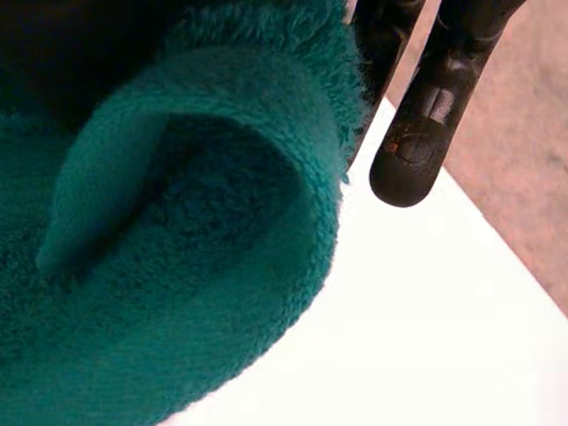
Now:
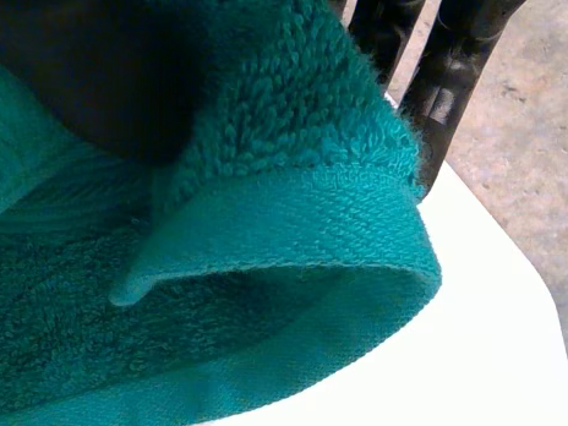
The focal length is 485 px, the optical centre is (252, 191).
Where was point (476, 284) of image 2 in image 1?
[519, 349]
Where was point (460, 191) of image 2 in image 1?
[504, 253]
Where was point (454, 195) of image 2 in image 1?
[498, 258]
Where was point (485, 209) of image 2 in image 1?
[528, 272]
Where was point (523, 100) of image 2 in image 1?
[567, 170]
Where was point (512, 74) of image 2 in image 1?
[556, 143]
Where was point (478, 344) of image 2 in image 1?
[519, 410]
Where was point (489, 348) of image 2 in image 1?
[530, 414]
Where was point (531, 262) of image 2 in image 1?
out of view
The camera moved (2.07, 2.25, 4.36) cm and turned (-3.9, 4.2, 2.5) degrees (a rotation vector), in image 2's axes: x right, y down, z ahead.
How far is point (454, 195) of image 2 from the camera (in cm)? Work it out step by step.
In image 1: (498, 258)
Lens distortion: small
Without the rotation = (498, 258) rotated by (3.9, -4.2, -2.5) degrees = (455, 213)
Disparity in y = 213 - 195 = 18 px
Pixels from centre = 213 - 191 = 22 px
Depth = (focal length * move down - pixels from centre * move ahead) / disparity = (485 * 2.25 - 22 * 4.36) / 18 = (1091.25 - 95.92) / 18 = 995.33 / 18 = 55.3 cm
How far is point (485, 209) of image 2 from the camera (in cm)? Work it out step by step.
In image 1: (528, 272)
Lens distortion: small
Without the rotation = (528, 272) rotated by (3.9, -4.2, -2.5) degrees = (483, 225)
Disparity in y = 225 - 209 = 16 px
Pixels from centre = 225 - 191 = 34 px
Depth = (focal length * move down - pixels from centre * move ahead) / disparity = (485 * 2.25 - 34 * 4.36) / 16 = (1091.25 - 148.24) / 16 = 943.01 / 16 = 58.9 cm
